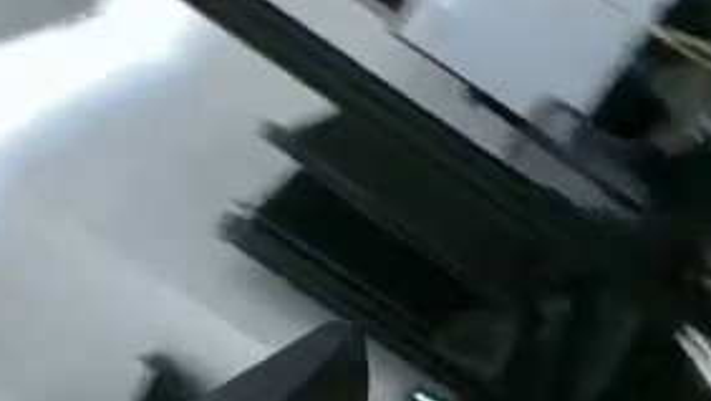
**Question:** Report the depth value at the point at (422, 39). [metres] Reply in plain English.
**Answer:** It's 3.08 meters away.

**Question:** Depth-wise, how much farther is the point at (601, 112) than the point at (276, 26) (metres)? Reply in plain English.
**Answer:** The point at (601, 112) is 2.23 meters farther back.

**Question:** What's the range from the camera to the point at (109, 61) (metres)? Reply in plain English.
**Answer:** The camera is 3.27 meters from the point at (109, 61).

